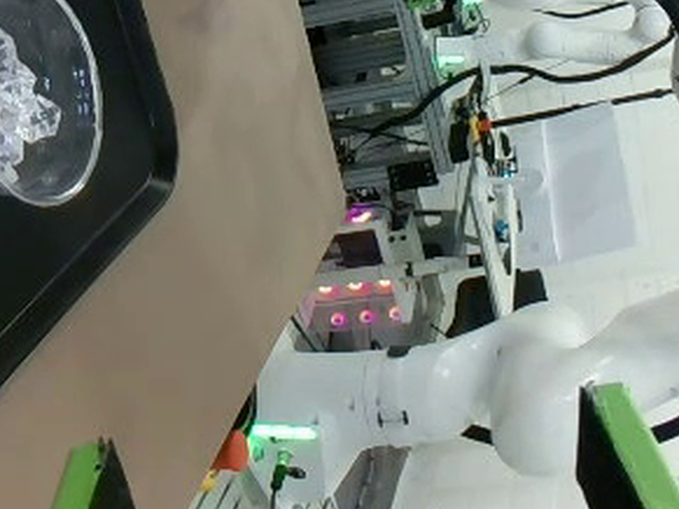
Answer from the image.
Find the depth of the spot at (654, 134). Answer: 419.0 centimetres
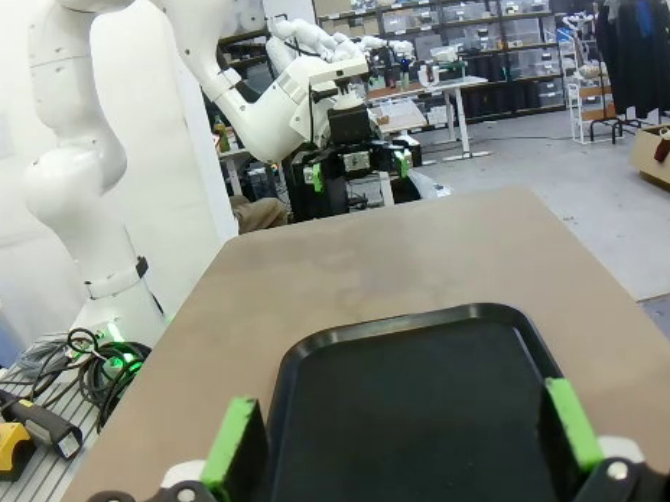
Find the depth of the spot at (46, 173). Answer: 72.2 centimetres
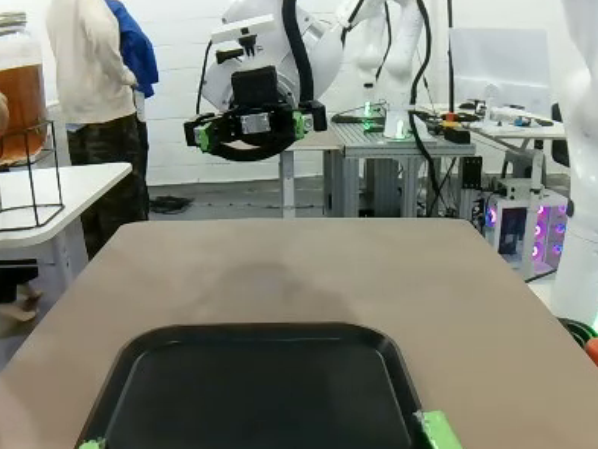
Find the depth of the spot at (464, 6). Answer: 389.2 centimetres
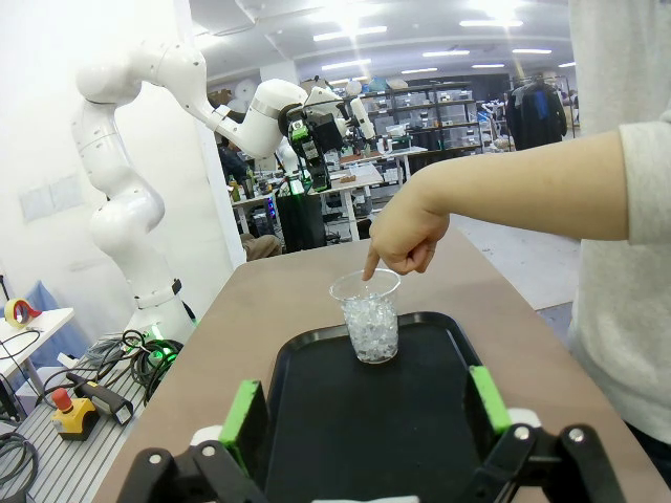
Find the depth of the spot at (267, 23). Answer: 404.8 centimetres
